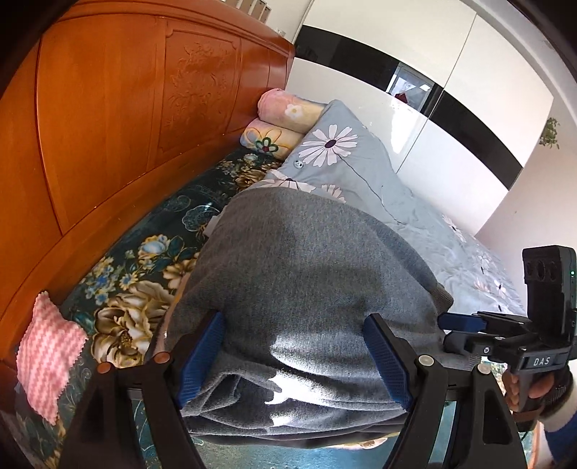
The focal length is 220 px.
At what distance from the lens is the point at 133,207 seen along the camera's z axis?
45.4cm

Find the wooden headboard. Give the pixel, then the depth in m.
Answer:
(126, 126), 0.311 m

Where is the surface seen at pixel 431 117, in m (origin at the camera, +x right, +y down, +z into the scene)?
(1.023, -0.940, 1.161)

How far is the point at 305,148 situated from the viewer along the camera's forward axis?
30.83 inches

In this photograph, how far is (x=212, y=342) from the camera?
0.296ft

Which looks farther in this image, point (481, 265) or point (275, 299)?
point (481, 265)

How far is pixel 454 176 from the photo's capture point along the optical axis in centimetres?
130.3

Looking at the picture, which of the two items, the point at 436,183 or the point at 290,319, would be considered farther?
the point at 436,183

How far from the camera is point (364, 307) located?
0.130 m

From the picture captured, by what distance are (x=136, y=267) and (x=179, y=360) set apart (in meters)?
0.452

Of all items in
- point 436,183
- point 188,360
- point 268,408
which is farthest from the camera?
point 436,183

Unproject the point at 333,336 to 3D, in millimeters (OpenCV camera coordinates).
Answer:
(23, 47, 111)

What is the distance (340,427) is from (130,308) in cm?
42.3

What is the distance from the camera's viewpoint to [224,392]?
90mm

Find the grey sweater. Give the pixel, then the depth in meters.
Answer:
[307, 274], 0.129 meters

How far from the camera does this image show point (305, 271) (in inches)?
5.13

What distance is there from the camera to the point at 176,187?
0.606 meters

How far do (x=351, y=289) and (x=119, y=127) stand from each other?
48.9 cm

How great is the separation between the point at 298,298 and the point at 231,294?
3.6 centimetres

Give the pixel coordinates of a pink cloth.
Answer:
[47, 354]
